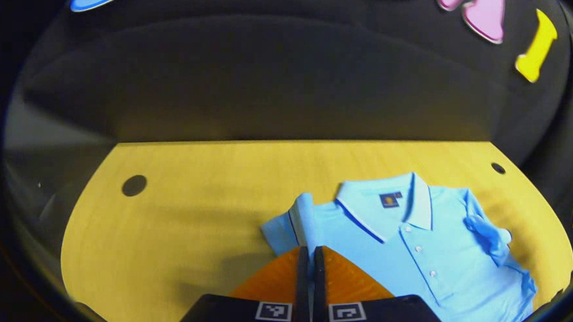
### From where this photo was taken, how far away is the wooden table at (184, 229)?
24 cm

### Could you tell me how far apart the spot at (293, 252) and the wooden table at (184, 229) really are?
18 cm

### Can you tell if the light blue polo shirt at (419, 248) is more than 9 cm away from the camera?
yes

### How far does the spot at (361, 200) lie from the point of view of this shot?
28 cm

